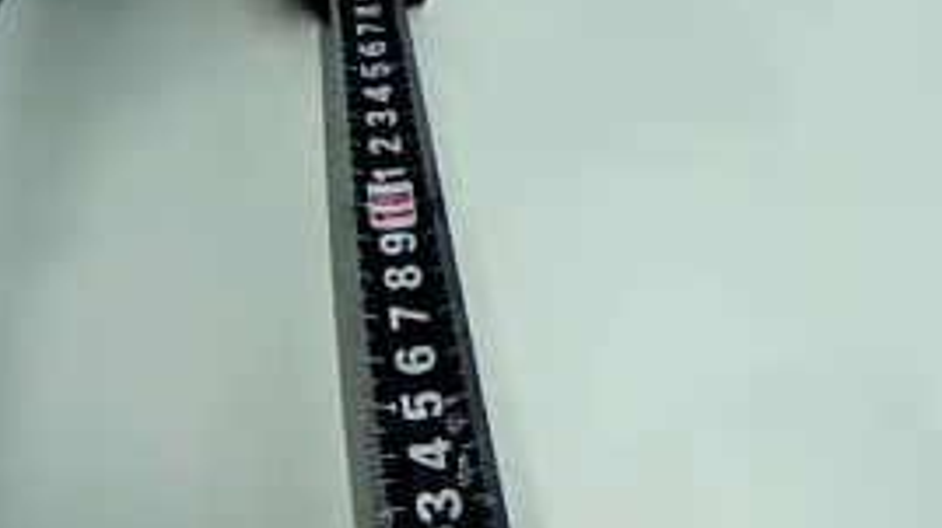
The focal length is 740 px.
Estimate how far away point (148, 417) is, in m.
0.150
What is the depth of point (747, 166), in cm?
18.4
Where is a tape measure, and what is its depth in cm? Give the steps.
Pixel: (407, 361)
Endpoints: (344, 346), (465, 324)
Size in pixels = sqrt((465 - 344)^2 + (346 - 324)^2) = 123 px
Physical size: about 2.5 cm
Depth = focal length * physical size / size in pixels = 740 * 2.5 / 123 = 15.0 cm
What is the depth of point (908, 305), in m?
0.154
